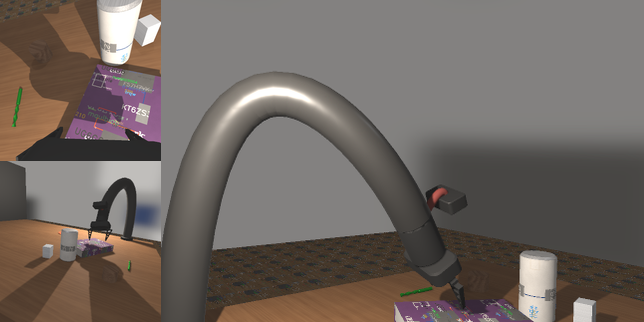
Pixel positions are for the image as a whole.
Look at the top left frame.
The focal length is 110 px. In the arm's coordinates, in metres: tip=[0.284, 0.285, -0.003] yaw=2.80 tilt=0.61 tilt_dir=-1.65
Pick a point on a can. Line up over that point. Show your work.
Can: pixel (117, 25)
Spot straight below the gripper: (95, 132)
Error right in the picture ≈ 0.040 m
Error up in the picture ≈ 0.146 m
Picture right, in the arm's axes = (cos(yaw), sin(yaw)) = (cos(2.80), sin(2.80)) = (-0.942, 0.335)
Picture up, in the arm's axes = (-sin(yaw), cos(yaw)) = (-0.335, -0.942)
Move = error right × picture right + error up × picture up = 0.040 × (-0.942, 0.335) + 0.146 × (-0.335, -0.942) = (-0.087, -0.124) m
New position = tip + move = (0.284, 0.285) + (-0.087, -0.124) = (0.197, 0.161) m
Distance to move = √((-0.087)² + (-0.124)²) = 0.151 m
Lined up already (within 0.02 m)? 0.151 ≥ 0.02, so no
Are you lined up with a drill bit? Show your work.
Drill bit: pixel (17, 107)
Spot straight below the gripper: (95, 132)
Error right in the picture ≈ -0.179 m
Error up in the picture ≈ 0.053 m
Picture right, in the arm's axes = (cos(yaw), sin(yaw)) = (cos(2.80), sin(2.80)) = (-0.942, 0.335)
Picture up, in the arm's axes = (-sin(yaw), cos(yaw)) = (-0.335, -0.942)
Move = error right × picture right + error up × picture up = -0.179 × (-0.942, 0.335) + 0.053 × (-0.335, -0.942) = (0.151, -0.110) m
New position = tip + move = (0.284, 0.285) + (0.151, -0.110) = (0.435, 0.175) m
Distance to move = √(0.151² + (-0.110)²) = 0.187 m
Lined up (within 0.02 m)? 0.187 ≥ 0.02, so no
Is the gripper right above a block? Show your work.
Block: pixel (147, 29)
Spot straight below the gripper: (95, 132)
Error right in the picture ≈ 0.107 m
Error up in the picture ≈ 0.200 m
Picture right, in the arm's axes = (cos(yaw), sin(yaw)) = (cos(2.80), sin(2.80)) = (-0.942, 0.335)
Picture up, in the arm's axes = (-sin(yaw), cos(yaw)) = (-0.335, -0.942)
Move = error right × picture right + error up × picture up = 0.107 × (-0.942, 0.335) + 0.200 × (-0.335, -0.942) = (-0.168, -0.153) m
New position = tip + move = (0.284, 0.285) + (-0.168, -0.153) = (0.116, 0.132) m
Distance to move = √((-0.168)² + (-0.153)²) = 0.227 m
Lined up (within 0.02 m)? 0.227 ≥ 0.02, so no
